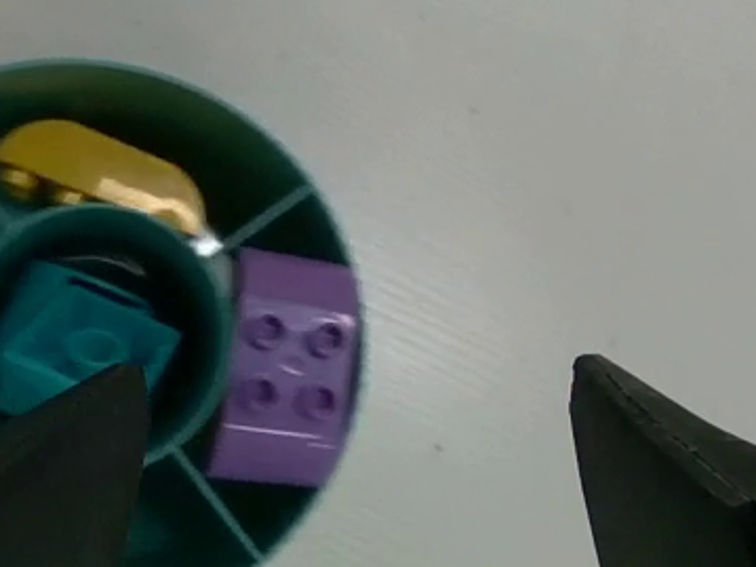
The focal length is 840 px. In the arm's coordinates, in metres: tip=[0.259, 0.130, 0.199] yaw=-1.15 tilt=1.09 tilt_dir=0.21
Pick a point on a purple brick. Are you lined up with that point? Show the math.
Purple brick: at (295, 338)
Spot straight below the gripper: (268, 390)
Offset right in the picture ≈ 0.007 m
Offset up in the picture ≈ 0.013 m
Picture right, in the arm's axes = (cos(yaw), sin(yaw)) = (cos(-1.15), sin(-1.15)) = (0.408, -0.913)
Picture up, in the arm's axes = (-sin(yaw), cos(yaw)) = (0.913, 0.408)
Move = offset right · picture right + offset up · picture up = 0.007 · (0.408, -0.913) + 0.013 · (0.913, 0.408) = (0.015, -0.001) m
New position = tip + move = (0.259, 0.130) + (0.015, -0.001) = (0.274, 0.129) m
Length of the move = √(0.015² + (-0.001)²) = 0.015 m
Lined up (within 0.02 m)? 0.015 < 0.02, so yes
